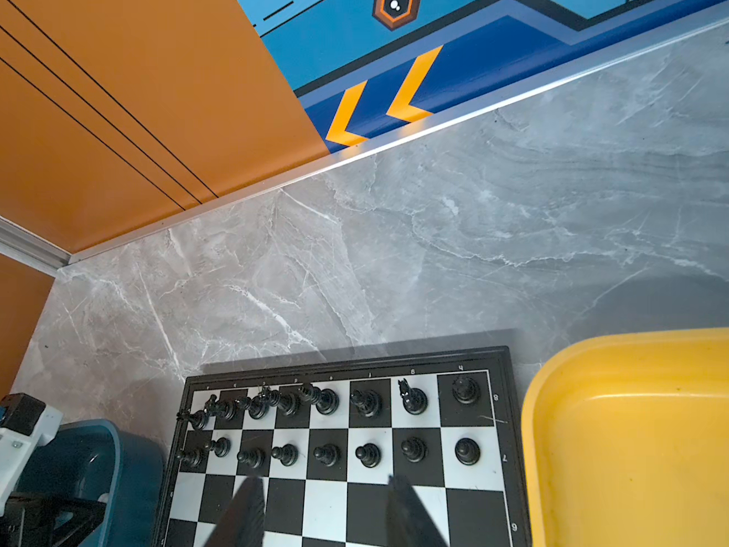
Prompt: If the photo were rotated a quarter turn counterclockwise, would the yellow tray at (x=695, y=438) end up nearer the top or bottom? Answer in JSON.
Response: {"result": "top"}

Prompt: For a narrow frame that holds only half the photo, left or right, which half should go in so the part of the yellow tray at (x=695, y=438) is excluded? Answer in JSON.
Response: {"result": "left"}

